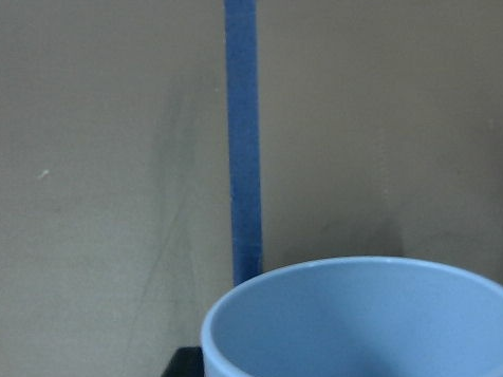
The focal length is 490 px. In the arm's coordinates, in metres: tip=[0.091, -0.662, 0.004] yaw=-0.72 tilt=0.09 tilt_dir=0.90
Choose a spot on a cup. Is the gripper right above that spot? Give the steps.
Cup: pixel (350, 343)
Going straight down, the gripper lands at: (352, 355)
Error right in the picture ≈ -0.001 m
Error up in the picture ≈ 0.007 m
Picture right, in the arm's axes = (cos(yaw), sin(yaw)) = (cos(-0.72), sin(-0.72)) = (0.752, -0.659)
Picture up, in the arm's axes = (-sin(yaw), cos(yaw)) = (0.659, 0.752)
Move = error right · picture right + error up · picture up = -0.001 · (0.752, -0.659) + 0.007 · (0.659, 0.752) = (0.004, 0.006) m
Target = tip + move = (0.091, -0.662) + (0.004, 0.006) = (0.095, -0.656) m
Length of the move = √(0.004² + 0.006²) = 0.007 m
Lined up (within 0.02 m)? 0.007 < 0.02, so yes
